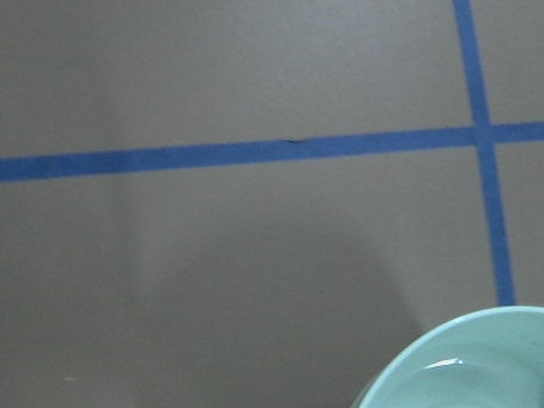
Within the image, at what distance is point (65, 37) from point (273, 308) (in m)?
0.146

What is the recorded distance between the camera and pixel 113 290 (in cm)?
23.2

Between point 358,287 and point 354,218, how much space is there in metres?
0.032

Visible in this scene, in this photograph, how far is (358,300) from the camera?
0.250m

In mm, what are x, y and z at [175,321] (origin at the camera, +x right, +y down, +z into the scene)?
(-41, 50, 235)

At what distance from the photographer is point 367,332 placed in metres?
0.249

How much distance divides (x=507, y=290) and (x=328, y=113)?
0.398 feet

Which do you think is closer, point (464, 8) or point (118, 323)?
point (118, 323)

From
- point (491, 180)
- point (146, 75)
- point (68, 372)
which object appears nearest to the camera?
point (68, 372)

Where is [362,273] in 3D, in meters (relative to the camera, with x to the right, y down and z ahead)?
(0.041, 0.032, 0.252)

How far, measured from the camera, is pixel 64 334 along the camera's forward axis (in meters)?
0.226

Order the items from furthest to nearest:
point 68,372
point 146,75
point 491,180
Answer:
point 491,180
point 146,75
point 68,372

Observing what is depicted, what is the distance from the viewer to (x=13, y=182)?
0.231 meters

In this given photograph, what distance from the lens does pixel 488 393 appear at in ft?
0.756

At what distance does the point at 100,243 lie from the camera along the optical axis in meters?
0.233

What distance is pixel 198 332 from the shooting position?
9.27 inches

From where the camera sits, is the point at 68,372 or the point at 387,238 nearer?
the point at 68,372

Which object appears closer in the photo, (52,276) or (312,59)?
(52,276)

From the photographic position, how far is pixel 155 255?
237mm

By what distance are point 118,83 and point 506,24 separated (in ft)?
0.640

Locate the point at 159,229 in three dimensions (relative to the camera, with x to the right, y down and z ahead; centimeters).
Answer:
(-4.8, 1.1, 23.9)

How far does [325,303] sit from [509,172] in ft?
0.378
